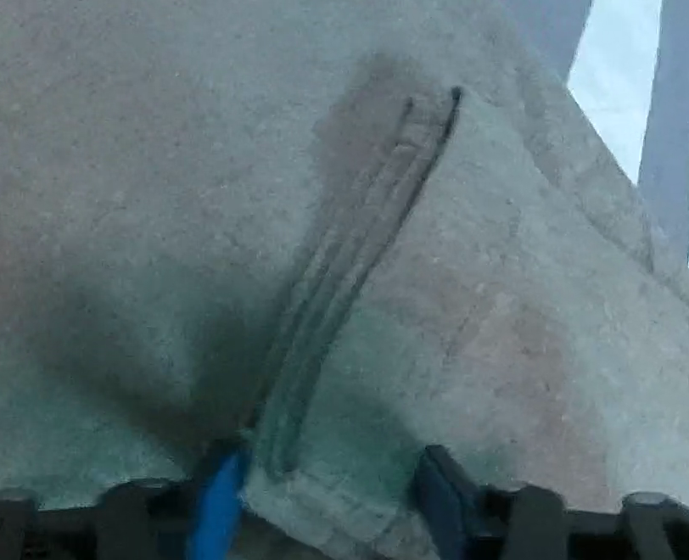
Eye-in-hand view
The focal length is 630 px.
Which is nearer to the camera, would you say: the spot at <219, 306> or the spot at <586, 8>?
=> the spot at <219, 306>
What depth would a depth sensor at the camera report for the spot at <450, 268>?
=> 173 millimeters
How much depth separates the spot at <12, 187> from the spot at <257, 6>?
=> 48 millimeters
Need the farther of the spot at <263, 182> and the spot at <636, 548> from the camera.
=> the spot at <263, 182>
